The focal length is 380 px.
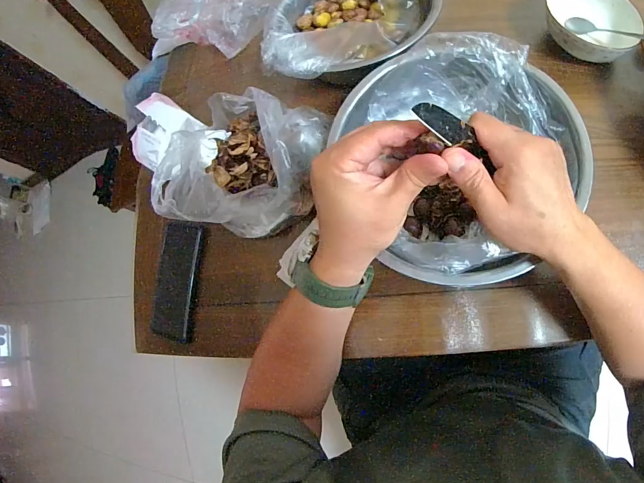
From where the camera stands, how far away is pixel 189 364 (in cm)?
151.7

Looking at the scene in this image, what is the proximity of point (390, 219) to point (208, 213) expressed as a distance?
21.3 cm

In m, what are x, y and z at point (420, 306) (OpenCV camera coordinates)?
(0.107, 0.071, 0.399)

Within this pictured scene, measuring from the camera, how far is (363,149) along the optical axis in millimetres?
254

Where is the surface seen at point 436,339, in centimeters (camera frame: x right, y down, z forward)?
(12.3, 10.8, 39.1)

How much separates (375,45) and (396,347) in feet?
1.240

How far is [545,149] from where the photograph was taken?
0.728 ft

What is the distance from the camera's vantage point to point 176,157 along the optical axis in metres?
0.413

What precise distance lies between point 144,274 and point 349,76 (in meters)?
0.417

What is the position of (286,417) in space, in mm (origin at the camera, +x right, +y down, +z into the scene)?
(-44, 177, 360)

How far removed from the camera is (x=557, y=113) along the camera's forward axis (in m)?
0.327

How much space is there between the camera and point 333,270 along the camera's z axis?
302 mm

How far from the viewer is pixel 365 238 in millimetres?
268

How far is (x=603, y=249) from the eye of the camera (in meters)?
0.236

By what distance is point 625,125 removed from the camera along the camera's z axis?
1.171ft
